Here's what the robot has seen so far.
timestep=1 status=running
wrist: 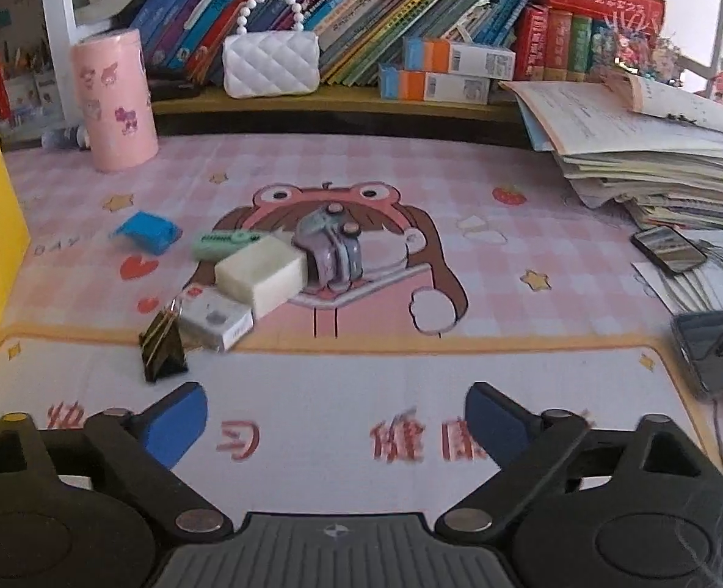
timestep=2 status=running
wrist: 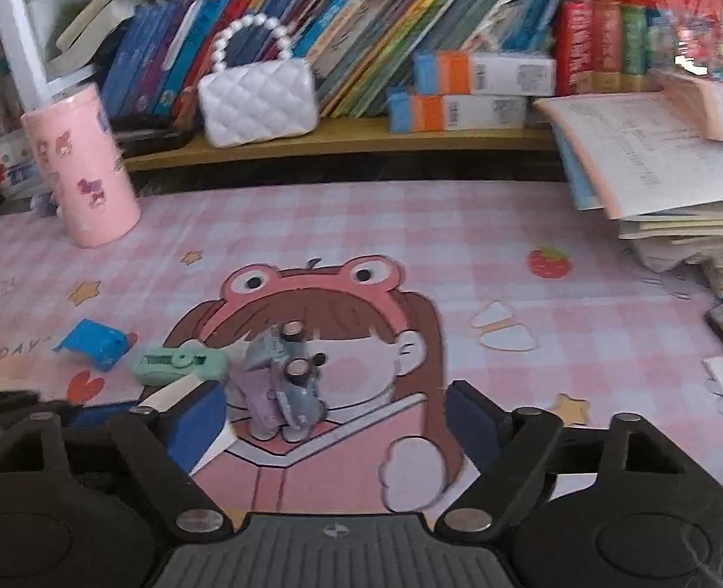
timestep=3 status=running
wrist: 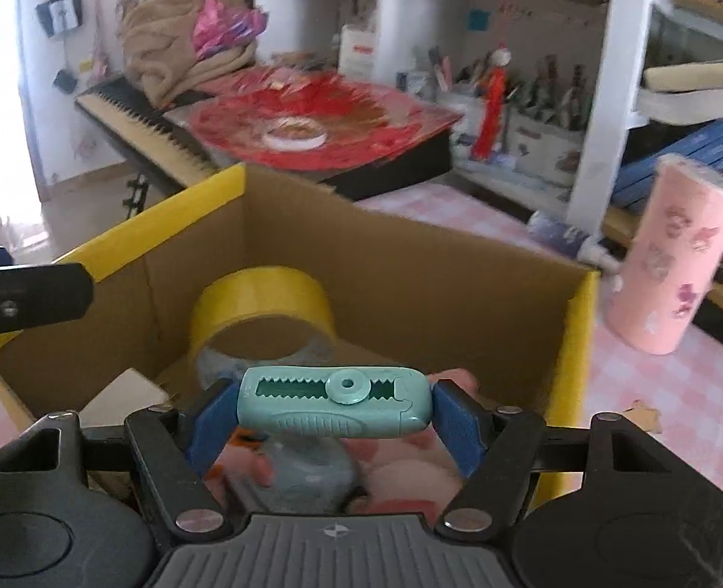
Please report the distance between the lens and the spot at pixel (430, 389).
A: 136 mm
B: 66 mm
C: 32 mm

A: 136 mm

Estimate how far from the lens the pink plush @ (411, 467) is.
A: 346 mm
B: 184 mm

B: 184 mm

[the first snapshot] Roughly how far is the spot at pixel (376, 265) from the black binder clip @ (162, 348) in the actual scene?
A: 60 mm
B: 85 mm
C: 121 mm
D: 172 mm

D: 172 mm

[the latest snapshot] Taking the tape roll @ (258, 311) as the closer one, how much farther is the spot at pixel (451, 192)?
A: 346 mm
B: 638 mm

A: 346 mm

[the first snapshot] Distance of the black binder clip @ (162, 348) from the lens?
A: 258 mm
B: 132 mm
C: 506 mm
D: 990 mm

A: 258 mm

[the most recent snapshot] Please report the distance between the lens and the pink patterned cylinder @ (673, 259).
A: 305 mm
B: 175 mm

A: 305 mm

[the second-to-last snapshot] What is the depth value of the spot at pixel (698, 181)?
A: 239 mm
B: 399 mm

A: 239 mm

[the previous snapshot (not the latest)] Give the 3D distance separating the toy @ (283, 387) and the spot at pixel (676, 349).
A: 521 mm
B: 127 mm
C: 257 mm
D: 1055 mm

C: 257 mm

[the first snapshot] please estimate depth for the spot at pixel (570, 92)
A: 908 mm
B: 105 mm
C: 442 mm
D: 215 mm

C: 442 mm

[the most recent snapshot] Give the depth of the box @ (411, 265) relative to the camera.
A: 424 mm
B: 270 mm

B: 270 mm

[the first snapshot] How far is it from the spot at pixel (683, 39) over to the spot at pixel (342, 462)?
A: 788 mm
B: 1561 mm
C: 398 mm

A: 788 mm

